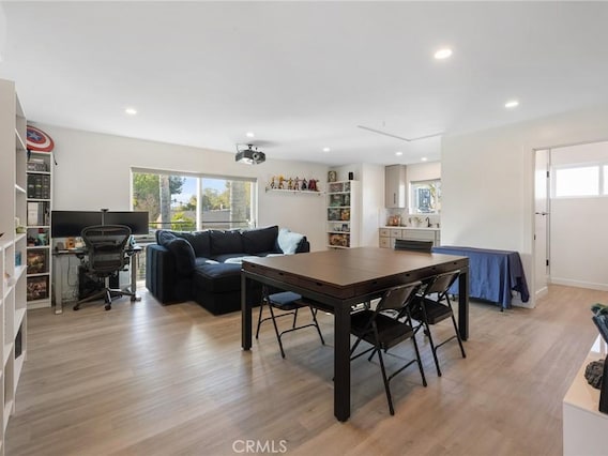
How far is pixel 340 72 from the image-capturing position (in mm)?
2592

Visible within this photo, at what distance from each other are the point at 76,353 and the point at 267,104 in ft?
9.74

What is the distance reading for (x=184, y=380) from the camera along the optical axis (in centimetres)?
216

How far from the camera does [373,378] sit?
2263 mm

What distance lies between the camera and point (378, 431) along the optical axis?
1706 millimetres

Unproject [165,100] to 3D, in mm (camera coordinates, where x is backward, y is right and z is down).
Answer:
(-3145, -1465, -1347)

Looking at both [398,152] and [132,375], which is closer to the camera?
[132,375]

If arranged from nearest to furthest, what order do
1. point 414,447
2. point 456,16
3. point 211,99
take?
point 414,447 → point 456,16 → point 211,99

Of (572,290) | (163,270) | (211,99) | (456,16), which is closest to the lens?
(456,16)

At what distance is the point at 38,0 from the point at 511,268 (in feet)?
16.4

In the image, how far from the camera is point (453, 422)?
5.89 feet

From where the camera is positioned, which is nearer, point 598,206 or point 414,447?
point 414,447

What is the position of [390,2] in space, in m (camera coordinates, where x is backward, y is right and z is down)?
(-1.75, 0.48, -1.28)

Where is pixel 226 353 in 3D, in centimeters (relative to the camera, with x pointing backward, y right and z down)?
(-258, -67, 107)

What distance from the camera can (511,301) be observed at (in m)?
3.97

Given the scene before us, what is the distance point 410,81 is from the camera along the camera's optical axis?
2.80m

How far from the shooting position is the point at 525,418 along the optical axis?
72.8 inches

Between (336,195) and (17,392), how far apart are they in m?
6.36

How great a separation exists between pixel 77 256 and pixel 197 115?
2.43m

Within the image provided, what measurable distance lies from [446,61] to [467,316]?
2.24 m

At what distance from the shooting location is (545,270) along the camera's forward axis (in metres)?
4.93

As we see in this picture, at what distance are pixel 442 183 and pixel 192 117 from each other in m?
3.79

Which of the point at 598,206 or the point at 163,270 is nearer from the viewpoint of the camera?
the point at 163,270
